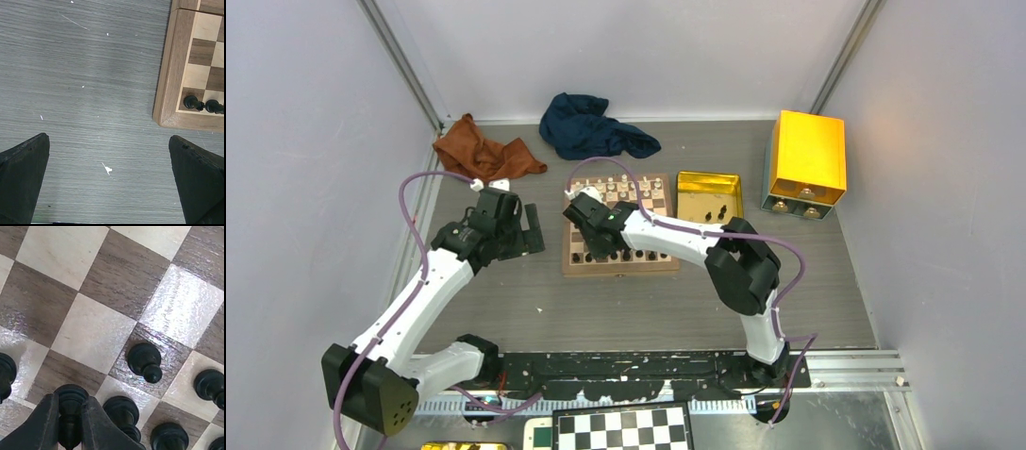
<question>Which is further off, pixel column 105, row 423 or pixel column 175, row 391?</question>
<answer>pixel column 175, row 391</answer>
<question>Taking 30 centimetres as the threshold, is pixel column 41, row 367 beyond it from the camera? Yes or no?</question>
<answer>no</answer>
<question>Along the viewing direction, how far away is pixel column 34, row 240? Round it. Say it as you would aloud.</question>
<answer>fifteen centimetres</answer>
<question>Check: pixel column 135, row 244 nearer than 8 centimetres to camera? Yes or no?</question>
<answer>no</answer>
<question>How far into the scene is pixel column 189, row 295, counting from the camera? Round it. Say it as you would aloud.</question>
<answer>sixteen centimetres</answer>
